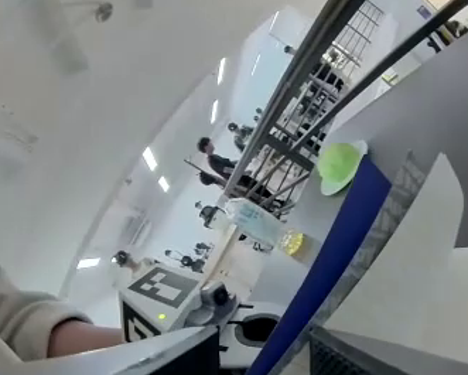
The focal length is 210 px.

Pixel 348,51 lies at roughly 4.2 metres from the camera.
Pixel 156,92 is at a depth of 2.9 metres.
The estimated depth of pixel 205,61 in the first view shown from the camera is 3.2 metres.
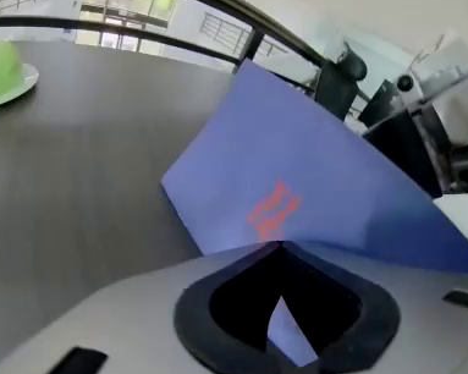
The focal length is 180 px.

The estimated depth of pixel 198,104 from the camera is 0.4 metres.
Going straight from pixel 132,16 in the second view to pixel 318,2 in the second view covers 6.1 metres.
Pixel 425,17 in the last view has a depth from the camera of 1.1 metres.
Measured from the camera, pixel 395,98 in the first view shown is 0.4 metres away.
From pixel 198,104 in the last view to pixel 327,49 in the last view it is 5.6 metres.
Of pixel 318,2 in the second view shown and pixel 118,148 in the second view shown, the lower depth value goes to pixel 118,148 in the second view shown.
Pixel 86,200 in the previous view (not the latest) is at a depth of 2.5 metres.
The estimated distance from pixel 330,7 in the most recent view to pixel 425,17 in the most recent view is 1.9 metres.
